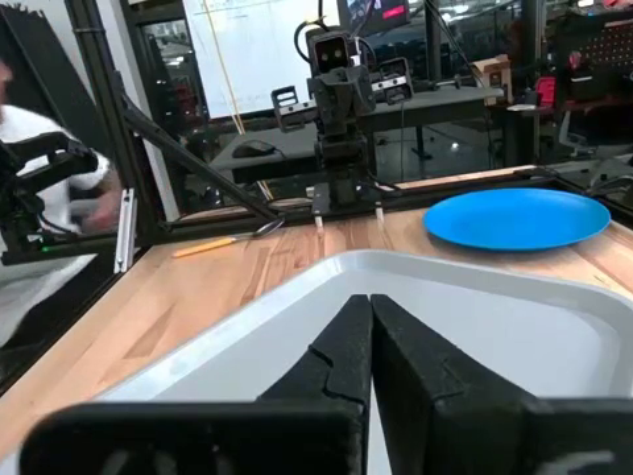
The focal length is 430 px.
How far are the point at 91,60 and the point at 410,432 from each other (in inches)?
30.01

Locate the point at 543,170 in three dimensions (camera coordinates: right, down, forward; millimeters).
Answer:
(422, -124, 775)

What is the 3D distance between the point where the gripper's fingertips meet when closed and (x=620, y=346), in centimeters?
32.1

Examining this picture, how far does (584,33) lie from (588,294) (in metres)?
2.086

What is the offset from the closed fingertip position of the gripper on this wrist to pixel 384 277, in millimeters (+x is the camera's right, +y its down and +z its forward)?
(69, 31, 416)

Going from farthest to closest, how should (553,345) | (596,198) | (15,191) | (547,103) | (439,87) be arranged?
(547,103) → (439,87) → (15,191) → (596,198) → (553,345)

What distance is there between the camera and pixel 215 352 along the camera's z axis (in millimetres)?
429

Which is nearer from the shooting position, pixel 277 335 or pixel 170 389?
pixel 170 389

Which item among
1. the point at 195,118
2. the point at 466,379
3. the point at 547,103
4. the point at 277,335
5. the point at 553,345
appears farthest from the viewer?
the point at 195,118

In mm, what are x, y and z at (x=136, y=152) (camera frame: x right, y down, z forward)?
(-299, -142, 726)

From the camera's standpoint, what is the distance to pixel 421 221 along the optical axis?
0.693 m

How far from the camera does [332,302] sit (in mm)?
486

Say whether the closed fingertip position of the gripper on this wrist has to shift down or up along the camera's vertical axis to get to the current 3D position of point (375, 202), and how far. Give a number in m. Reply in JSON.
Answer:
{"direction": "up", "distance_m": 0.079}

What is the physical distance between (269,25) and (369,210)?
264.8 cm

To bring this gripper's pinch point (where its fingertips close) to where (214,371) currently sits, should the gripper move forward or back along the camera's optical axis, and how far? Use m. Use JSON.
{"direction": "forward", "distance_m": 0.293}

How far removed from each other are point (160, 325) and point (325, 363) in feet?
1.560

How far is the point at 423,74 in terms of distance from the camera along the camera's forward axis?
4.835ft

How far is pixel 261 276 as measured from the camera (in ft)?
1.913

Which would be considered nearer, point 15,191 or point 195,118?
point 15,191

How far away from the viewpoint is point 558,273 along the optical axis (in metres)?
0.466

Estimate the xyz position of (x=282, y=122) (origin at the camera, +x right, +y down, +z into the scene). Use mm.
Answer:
(-44, -152, 567)

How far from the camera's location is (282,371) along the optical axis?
0.385 m

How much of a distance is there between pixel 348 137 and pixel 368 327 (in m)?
0.645

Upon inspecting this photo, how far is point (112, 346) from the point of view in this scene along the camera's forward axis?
474mm

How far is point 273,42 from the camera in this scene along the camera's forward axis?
2988 mm

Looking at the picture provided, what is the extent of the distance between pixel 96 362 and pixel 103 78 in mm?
451
